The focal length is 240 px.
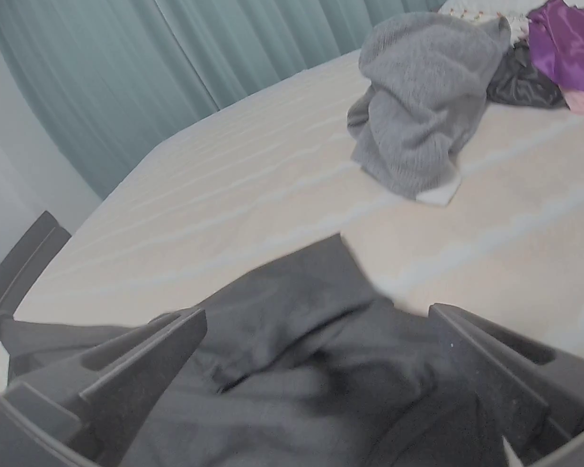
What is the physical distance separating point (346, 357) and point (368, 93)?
281mm

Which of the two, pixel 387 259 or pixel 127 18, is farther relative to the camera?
pixel 127 18

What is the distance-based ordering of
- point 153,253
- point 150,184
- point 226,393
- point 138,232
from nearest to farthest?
1. point 226,393
2. point 153,253
3. point 138,232
4. point 150,184

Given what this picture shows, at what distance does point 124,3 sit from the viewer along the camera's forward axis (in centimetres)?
84.8

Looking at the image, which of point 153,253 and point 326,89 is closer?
point 153,253

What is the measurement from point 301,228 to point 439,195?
0.122 metres

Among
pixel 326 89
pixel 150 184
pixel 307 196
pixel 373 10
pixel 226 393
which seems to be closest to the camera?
pixel 226 393

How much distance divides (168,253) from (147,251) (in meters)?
0.065

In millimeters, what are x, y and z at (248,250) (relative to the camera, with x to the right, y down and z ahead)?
(-42, 17, 240)

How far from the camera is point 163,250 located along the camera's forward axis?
1.056 ft

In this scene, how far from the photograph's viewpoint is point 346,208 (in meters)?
0.216

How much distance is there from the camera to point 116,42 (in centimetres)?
102.0

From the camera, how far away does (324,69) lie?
0.721 meters

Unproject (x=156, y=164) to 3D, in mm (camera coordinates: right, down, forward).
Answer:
(-499, -233, 810)

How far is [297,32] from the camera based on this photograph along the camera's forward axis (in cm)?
97.5

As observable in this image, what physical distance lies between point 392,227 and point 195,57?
1.468 meters

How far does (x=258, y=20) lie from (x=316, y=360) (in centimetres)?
140.1

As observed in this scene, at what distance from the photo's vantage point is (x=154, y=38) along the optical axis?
101.4cm

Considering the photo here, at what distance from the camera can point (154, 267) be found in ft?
0.998

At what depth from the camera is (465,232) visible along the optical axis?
0.476 feet

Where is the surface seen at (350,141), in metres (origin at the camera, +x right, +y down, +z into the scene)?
(0.075, -0.117, 0.292)

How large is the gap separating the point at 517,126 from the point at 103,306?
551 millimetres

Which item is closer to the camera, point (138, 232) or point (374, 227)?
point (374, 227)
